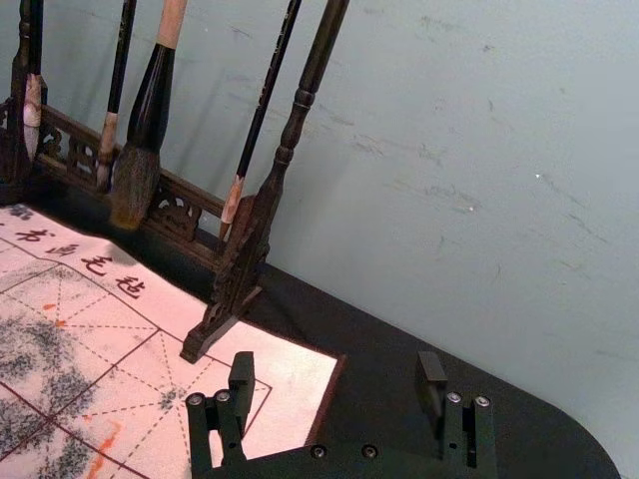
[request] How big is the depth gap between the spot at pixel <153, 191> and the spot at pixel <163, 58>? Roughly is fine.
[reply] Approximately 0.05 meters.
[request] the spot at pixel <632, 178> vs the spot at pixel <252, 416>, which is further away
[reply] The spot at pixel <632, 178>.
[request] Which object has the greater depth, the spot at pixel <156, 418> or the spot at pixel <615, 93>?
[reply] The spot at pixel <615, 93>.
[request] Please tell me the depth of the spot at pixel <242, 174> as seen from the camera. Roughly is fine.
[reply] Approximately 0.27 meters.
